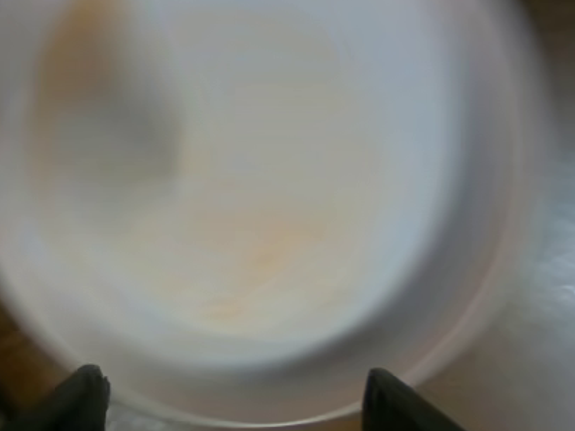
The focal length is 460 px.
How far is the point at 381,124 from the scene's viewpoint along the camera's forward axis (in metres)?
0.167

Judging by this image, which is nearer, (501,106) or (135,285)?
(501,106)

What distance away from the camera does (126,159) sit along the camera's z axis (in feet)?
0.574

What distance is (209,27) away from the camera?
0.159m

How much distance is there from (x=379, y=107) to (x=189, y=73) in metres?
0.069

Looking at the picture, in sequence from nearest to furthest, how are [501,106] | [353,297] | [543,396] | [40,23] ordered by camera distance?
[40,23], [501,106], [353,297], [543,396]

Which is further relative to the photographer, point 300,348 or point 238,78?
point 300,348

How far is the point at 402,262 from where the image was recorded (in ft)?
0.601

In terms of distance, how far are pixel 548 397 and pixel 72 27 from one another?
0.247m

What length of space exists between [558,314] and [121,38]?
203 millimetres

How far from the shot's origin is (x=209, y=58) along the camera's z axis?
162mm

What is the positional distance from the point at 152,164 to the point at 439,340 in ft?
0.437

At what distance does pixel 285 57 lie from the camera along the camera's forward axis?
163 mm

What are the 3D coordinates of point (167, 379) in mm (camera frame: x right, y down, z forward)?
(-53, 72, 194)

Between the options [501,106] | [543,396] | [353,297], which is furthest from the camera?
[543,396]

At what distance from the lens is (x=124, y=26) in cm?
16.0

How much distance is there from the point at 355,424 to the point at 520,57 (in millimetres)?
169

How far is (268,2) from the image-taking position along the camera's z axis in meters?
0.157

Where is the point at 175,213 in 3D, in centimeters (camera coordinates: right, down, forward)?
(-4.5, -0.1, 18.0)

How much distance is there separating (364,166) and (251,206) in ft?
0.146

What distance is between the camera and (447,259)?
0.176 m

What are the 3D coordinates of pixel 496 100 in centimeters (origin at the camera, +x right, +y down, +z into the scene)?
(7.1, -4.0, 16.7)
